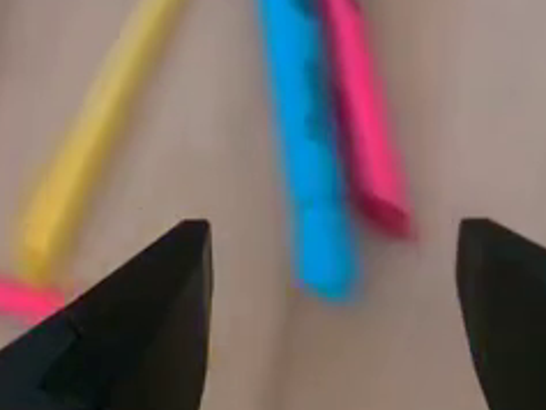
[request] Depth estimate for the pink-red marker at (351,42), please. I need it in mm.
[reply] 232 mm
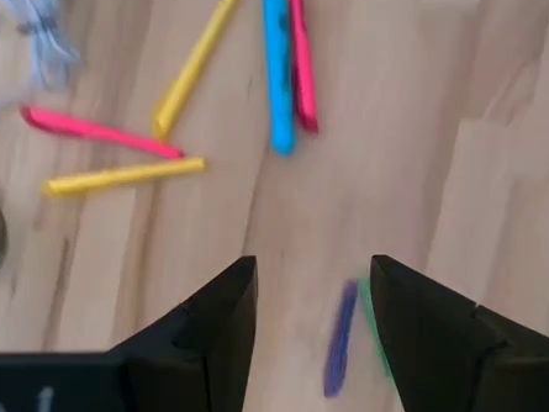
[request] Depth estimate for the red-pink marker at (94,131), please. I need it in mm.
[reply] 315 mm
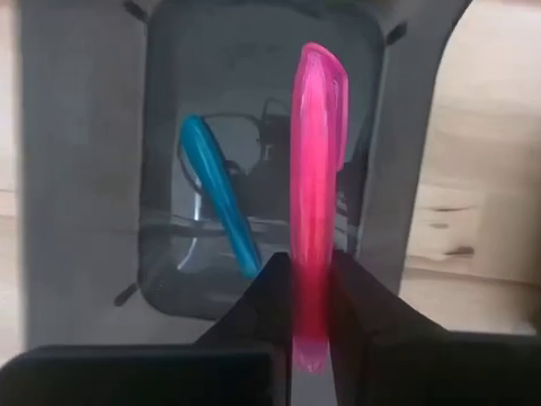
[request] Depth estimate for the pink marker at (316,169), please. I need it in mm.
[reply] 95 mm
